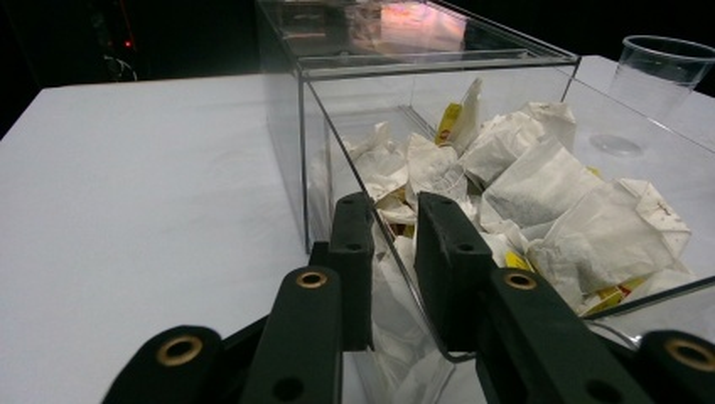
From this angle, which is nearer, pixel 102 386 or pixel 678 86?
pixel 102 386

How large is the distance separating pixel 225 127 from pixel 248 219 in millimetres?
142

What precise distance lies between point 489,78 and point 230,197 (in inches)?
7.39

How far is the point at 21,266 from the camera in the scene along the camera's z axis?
0.674 feet

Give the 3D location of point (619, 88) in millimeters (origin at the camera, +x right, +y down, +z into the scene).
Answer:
(235, -103, 325)

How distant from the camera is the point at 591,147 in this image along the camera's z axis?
19.9cm

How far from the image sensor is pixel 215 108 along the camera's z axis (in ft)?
1.240

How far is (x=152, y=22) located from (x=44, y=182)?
66.59 inches

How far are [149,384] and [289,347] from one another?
0.019 metres

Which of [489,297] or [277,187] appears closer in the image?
[489,297]

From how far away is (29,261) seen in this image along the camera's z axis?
208mm

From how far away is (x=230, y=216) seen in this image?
24.9cm

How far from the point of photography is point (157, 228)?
0.236 metres

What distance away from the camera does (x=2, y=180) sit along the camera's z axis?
26.4 centimetres

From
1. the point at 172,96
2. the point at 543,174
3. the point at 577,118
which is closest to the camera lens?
the point at 543,174

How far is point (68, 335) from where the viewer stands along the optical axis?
0.175 metres

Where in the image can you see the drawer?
(383, 244)

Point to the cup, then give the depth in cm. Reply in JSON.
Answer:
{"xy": [661, 71], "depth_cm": 29.5}

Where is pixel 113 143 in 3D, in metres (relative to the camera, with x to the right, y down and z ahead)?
(-0.210, -0.051, 0.313)
